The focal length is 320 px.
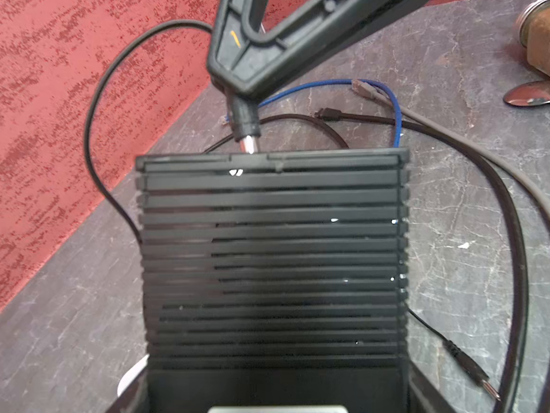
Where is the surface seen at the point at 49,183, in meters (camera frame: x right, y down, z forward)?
(-0.348, -0.034, 0.499)

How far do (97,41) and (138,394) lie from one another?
23.19 inches

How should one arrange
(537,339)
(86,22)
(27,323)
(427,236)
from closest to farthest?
1. (537,339)
2. (427,236)
3. (27,323)
4. (86,22)

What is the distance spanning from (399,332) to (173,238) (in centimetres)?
5.3

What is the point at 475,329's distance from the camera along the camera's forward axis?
206mm

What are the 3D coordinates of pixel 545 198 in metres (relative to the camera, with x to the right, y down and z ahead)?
(0.194, -0.006, 0.229)

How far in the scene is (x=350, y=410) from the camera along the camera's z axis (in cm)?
7.0

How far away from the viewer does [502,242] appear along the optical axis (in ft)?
0.76

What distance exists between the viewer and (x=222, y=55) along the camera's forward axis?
85 mm

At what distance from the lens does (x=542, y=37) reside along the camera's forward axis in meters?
0.28

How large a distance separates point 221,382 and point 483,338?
195 millimetres

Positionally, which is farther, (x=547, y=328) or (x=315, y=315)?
(x=547, y=328)

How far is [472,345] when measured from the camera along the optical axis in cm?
20.2

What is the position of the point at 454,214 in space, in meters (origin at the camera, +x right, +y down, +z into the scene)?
(0.144, 0.006, 0.258)

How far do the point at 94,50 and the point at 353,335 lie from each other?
601 mm

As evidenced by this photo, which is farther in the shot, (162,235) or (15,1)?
(15,1)

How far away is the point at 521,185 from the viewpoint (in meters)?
0.25

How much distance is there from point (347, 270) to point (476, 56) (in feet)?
1.33

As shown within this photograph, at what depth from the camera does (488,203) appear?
0.25m

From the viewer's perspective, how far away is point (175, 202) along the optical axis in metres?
0.07

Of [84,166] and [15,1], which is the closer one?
[15,1]

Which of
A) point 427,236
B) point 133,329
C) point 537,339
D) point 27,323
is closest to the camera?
point 537,339
